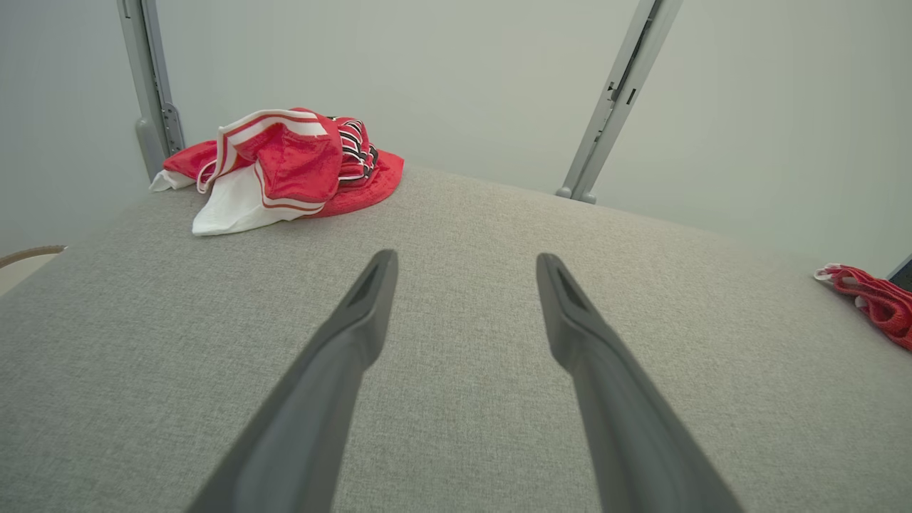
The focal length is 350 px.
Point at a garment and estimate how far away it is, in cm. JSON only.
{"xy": [289, 166], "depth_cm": 27.3}
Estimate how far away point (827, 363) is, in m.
0.32
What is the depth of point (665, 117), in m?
0.79
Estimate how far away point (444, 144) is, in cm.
84.0
